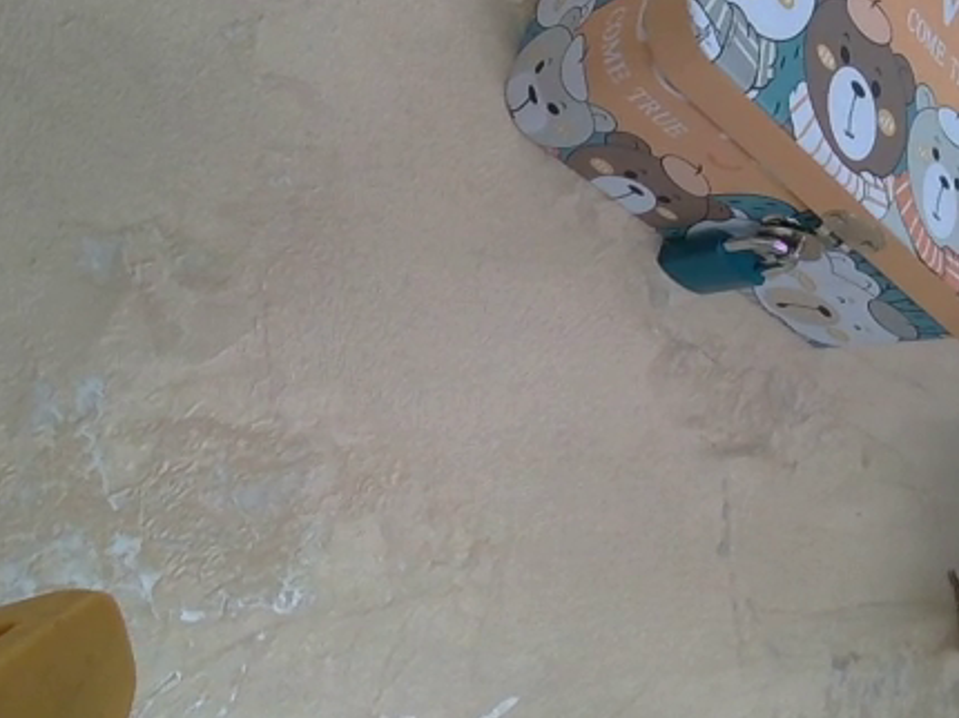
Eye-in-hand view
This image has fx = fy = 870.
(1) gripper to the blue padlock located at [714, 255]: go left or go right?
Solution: right
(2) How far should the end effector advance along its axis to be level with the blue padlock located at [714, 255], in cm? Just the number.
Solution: 17.9
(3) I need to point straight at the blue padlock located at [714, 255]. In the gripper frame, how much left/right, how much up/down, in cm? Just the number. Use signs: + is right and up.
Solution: [5.0, -3.3]
